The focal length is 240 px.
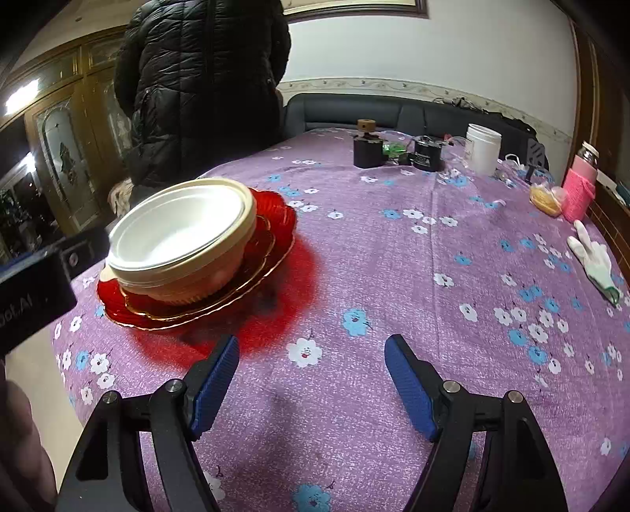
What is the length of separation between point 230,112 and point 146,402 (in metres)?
0.509

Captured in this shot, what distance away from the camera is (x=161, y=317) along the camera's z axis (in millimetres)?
152

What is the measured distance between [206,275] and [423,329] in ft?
0.540

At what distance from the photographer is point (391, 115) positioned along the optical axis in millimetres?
1199

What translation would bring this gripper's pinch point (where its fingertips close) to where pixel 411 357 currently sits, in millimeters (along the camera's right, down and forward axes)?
(41, -1, -39)

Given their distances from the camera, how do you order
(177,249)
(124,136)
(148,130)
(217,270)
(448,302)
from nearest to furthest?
(217,270) < (448,302) < (177,249) < (148,130) < (124,136)

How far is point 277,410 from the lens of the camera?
0.435ft

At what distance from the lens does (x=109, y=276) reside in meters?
0.141

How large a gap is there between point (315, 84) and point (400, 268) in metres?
1.874

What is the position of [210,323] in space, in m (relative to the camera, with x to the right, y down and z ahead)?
(-0.082, 0.041, 0.182)

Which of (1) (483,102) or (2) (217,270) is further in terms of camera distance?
(1) (483,102)

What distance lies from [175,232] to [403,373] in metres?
0.243

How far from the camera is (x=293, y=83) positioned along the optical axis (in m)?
1.484

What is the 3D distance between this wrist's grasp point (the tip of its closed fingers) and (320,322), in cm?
5.3

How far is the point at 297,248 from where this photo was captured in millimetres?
251

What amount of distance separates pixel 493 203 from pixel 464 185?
0.071m

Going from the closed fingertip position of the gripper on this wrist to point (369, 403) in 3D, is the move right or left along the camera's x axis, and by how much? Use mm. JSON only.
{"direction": "right", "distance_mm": 36}

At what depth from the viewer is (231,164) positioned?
444 millimetres

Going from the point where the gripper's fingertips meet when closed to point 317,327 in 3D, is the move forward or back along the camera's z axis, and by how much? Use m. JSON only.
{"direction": "forward", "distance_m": 0.049}

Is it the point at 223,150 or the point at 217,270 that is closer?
the point at 217,270

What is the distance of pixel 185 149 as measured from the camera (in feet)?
1.226

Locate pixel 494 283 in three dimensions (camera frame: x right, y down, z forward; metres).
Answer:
(0.188, 0.011, 0.195)

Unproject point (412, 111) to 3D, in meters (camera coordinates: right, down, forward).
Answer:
(0.616, -0.981, 1.138)

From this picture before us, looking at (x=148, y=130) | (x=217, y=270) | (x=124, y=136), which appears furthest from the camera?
(x=124, y=136)

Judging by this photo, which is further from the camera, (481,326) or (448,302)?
(448,302)

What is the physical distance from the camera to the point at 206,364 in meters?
0.085

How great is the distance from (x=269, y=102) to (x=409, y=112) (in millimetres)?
1134
